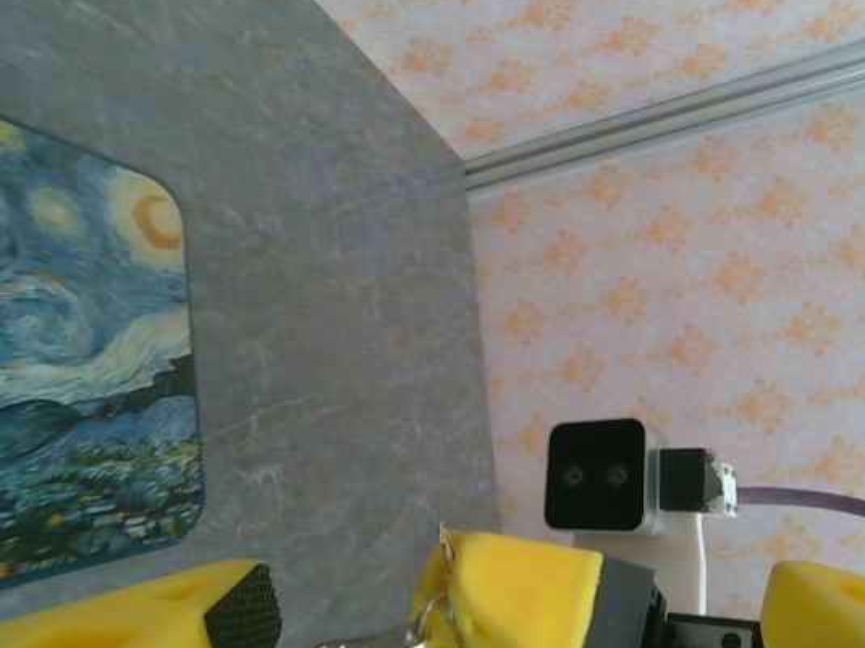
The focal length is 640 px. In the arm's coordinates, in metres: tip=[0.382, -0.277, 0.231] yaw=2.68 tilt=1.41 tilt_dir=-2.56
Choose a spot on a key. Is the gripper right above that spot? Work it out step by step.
Key: at (400, 643)
Spot straight below the gripper: left of the image
Gap right in the image ~ 0.055 m
Gap up in the image ~ 0.003 m
Image right, in the arm's axes = (cos(yaw), sin(yaw)) = (cos(2.68), sin(2.68)) = (-0.895, 0.445)
Image up, in the arm's axes = (-sin(yaw), cos(yaw)) = (-0.445, -0.895)
Move = gap right * image right + gap up * image up = 0.055 * (-0.895, 0.445) + 0.003 * (-0.445, -0.895) = (-0.051, 0.022) m
Target = tip + move = (0.382, -0.277) + (-0.051, 0.022) = (0.331, -0.255) m
Distance to move = sqrt((-0.051)**2 + 0.022**2) = 0.056 m
Lined up (within 0.02 m)? 0.056 >= 0.02, so no
